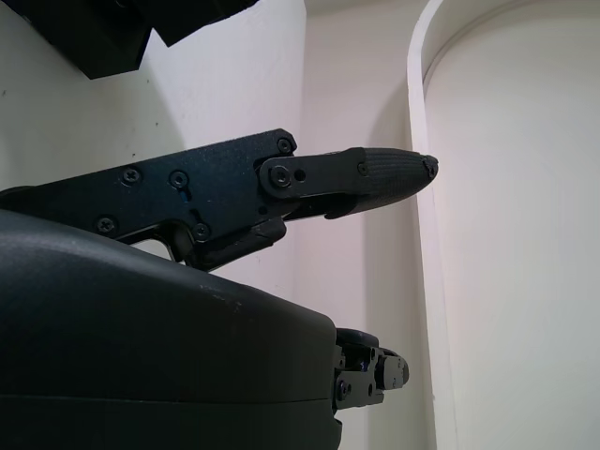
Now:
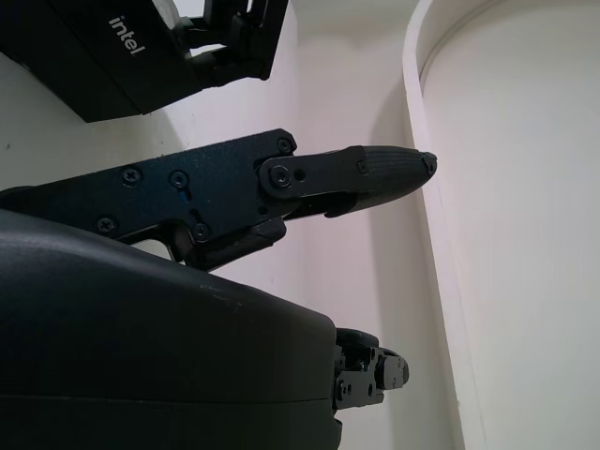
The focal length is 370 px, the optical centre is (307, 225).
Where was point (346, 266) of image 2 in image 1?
[336, 260]
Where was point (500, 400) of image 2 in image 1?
[475, 400]
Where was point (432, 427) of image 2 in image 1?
[408, 421]
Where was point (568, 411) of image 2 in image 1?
[540, 413]
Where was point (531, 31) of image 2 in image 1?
[537, 41]
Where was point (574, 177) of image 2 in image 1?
[566, 188]
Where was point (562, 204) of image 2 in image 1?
[553, 214]
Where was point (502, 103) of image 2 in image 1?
[503, 110]
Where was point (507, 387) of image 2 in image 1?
[483, 387]
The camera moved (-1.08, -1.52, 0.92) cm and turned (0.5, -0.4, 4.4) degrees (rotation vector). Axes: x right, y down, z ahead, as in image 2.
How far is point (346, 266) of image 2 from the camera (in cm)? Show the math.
Match in image 1: (336, 260)
Lens distortion: small
With the camera's turn undone = (336, 260) rotated by (-0.5, 0.4, -4.4) degrees = (341, 261)
Disparity in x = 341 − 346 = -5 px, too small to triangulate
Depth by eye ≈ 96.7 cm
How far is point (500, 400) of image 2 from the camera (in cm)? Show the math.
Match in image 1: (475, 400)
Lens distortion: small
With the camera's turn undone = (475, 400) rotated by (-0.5, 0.4, -4.4) degrees = (492, 391)
Disparity in y = 391 − 400 = -9 px, too small to triangulate
Depth by eye ≈ 69.0 cm
